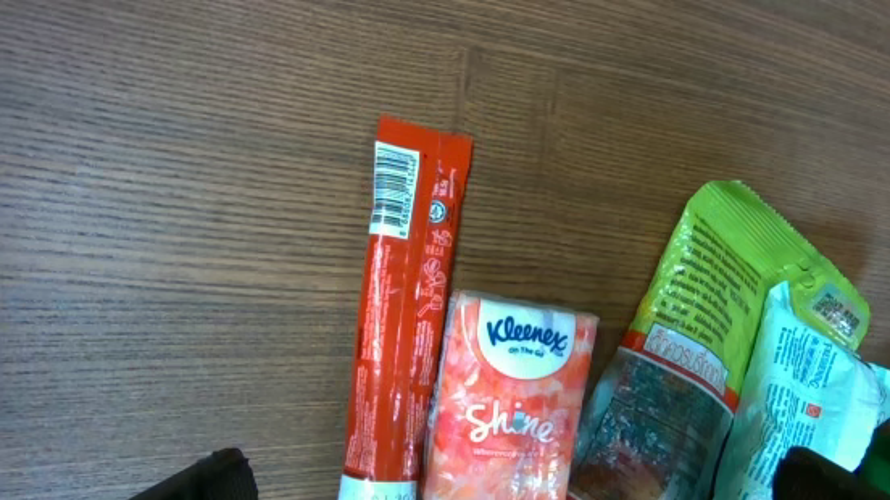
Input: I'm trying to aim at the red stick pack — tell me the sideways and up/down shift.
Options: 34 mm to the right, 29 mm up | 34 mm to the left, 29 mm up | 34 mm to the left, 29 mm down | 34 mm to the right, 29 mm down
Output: 34 mm to the left, 29 mm up
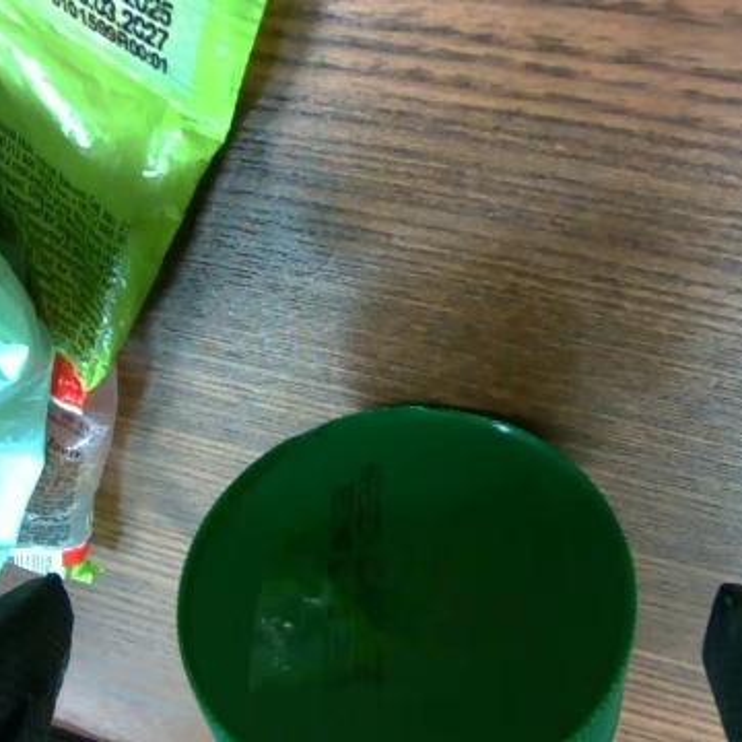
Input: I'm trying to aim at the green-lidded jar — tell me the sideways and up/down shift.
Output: 3 mm to the right, 2 mm up
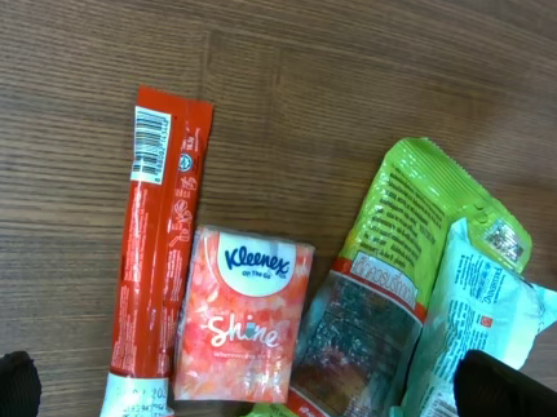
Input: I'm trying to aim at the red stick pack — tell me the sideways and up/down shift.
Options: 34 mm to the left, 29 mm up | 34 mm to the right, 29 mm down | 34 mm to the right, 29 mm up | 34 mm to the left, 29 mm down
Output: 34 mm to the left, 29 mm up
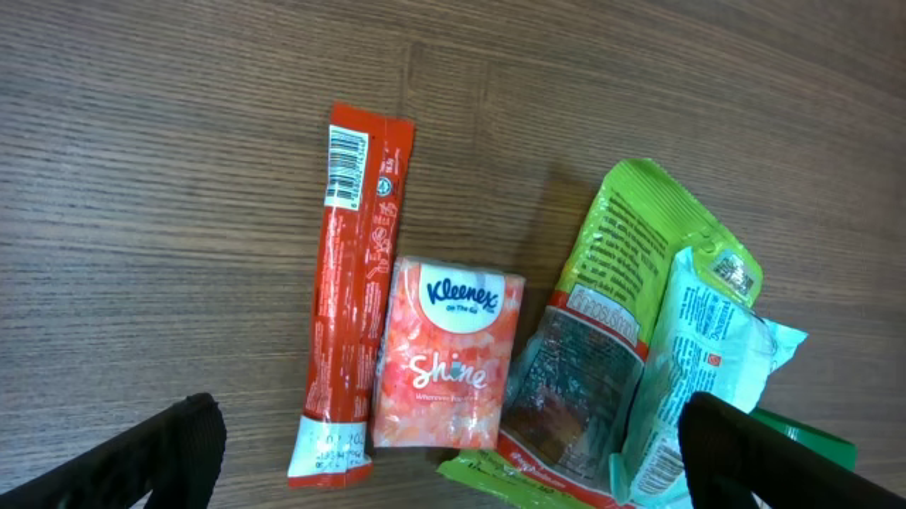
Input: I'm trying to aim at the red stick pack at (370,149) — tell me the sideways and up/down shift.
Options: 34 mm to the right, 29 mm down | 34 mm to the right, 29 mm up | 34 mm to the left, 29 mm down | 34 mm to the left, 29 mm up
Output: 34 mm to the left, 29 mm up
